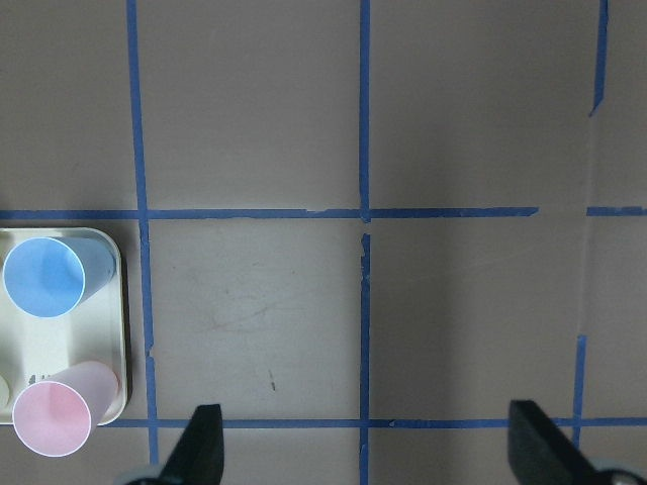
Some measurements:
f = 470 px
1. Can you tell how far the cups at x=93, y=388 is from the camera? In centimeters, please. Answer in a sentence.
It's roughly 47.4 centimeters from the lens.
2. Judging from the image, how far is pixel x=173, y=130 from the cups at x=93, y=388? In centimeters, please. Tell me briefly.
About 27.7 centimeters apart.
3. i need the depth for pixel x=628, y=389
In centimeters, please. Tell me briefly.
About 52.5 centimeters.
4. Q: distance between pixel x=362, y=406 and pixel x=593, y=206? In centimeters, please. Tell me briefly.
roughly 33.3 centimeters
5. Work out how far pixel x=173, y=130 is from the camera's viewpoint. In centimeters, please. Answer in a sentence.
The camera is 49.4 centimeters from pixel x=173, y=130.
